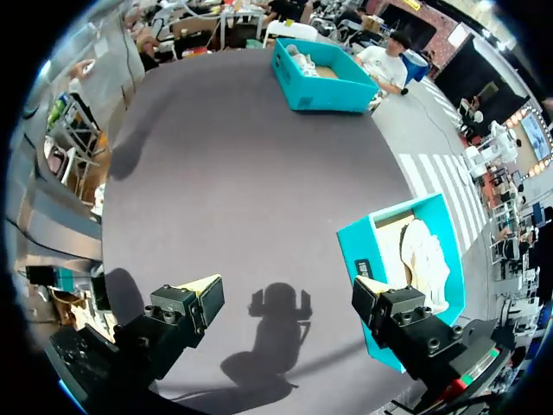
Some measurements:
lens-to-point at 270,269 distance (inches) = 14.9
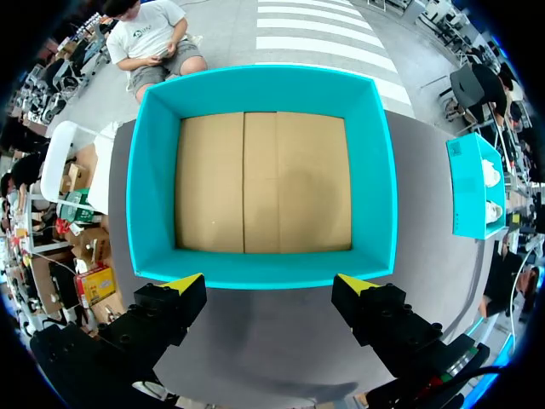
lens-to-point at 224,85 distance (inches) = 9.3
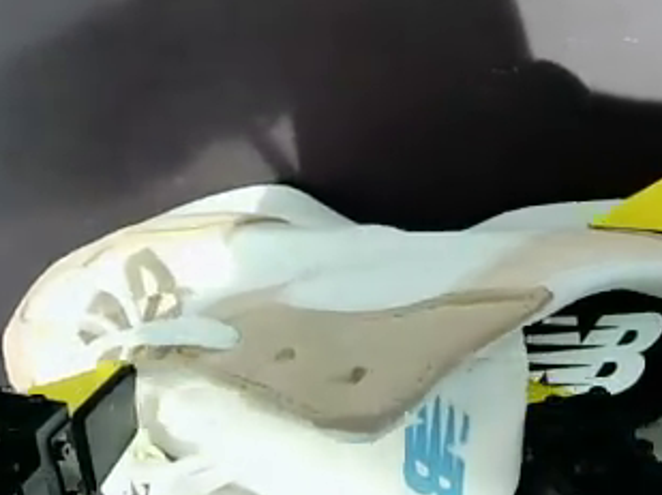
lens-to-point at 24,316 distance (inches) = 5.9
